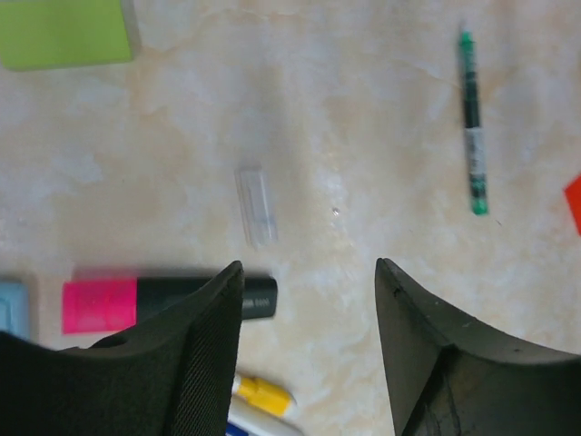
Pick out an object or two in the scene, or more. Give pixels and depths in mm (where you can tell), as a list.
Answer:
- yellow-capped pen (264, 395): 231 mm
- black marker (164, 295)
- clear cap (257, 204)

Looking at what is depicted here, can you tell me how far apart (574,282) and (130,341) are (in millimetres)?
351

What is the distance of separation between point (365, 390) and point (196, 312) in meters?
0.209

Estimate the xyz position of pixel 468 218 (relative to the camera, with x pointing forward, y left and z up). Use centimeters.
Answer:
(26.3, -12.3, 0.0)

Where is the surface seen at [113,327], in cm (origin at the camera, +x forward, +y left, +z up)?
(19.4, 8.6, -5.3)

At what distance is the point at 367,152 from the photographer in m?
0.232

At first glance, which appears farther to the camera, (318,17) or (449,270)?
(449,270)

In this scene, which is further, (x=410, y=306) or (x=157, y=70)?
(x=157, y=70)

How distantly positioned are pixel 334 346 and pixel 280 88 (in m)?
0.161

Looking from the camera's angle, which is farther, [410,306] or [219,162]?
[219,162]

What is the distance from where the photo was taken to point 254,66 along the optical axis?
205mm

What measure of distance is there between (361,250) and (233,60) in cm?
13.1

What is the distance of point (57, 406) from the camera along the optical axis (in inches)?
1.82

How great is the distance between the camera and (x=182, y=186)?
8.11 inches

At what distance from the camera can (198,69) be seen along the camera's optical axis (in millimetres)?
197

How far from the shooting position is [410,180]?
0.244 meters

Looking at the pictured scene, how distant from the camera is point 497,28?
24.2 cm

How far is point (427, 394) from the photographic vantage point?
0.081 m
